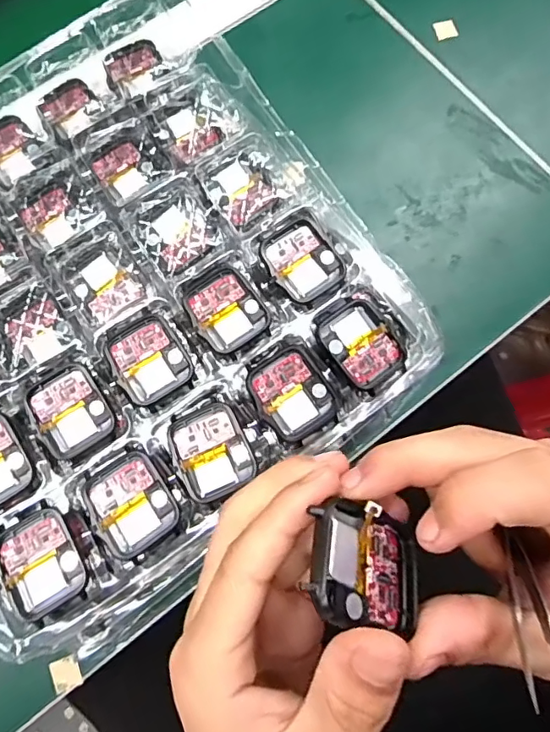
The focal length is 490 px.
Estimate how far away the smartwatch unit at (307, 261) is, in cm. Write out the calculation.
Endpoints: (281, 231), (323, 294)
True span ~ 4.2 cm
Span in pixels = sqrt((323 - 281)**2 + (294 - 231)**2) = 76 px
Depth = focal length * true span / span in pixels = 490 * 4.2 / 76 = 27.1 cm
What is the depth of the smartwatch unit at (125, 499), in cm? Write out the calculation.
Endpoints: (106, 468), (155, 544)
True span ~ 4.4 cm
Span in pixels = sqrt((155 - 106)**2 + (544 - 468)**2) = 90 px
Depth = focal length * true span / span in pixels = 490 * 4.4 / 90 = 24.0 cm
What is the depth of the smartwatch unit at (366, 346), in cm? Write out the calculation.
Endpoints: (326, 313), (383, 384)
True span ~ 4.9 cm
Span in pixels = sqrt((383 - 326)**2 + (384 - 313)**2) = 91 px
Depth = focal length * true span / span in pixels = 490 * 4.9 / 91 = 26.4 cm
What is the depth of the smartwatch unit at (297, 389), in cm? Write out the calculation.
Endpoints: (267, 361), (316, 431)
True span ~ 4.5 cm
Span in pixels = sqrt((316 - 267)**2 + (431 - 361)**2) = 85 px
Depth = focal length * true span / span in pixels = 490 * 4.5 / 85 = 25.9 cm
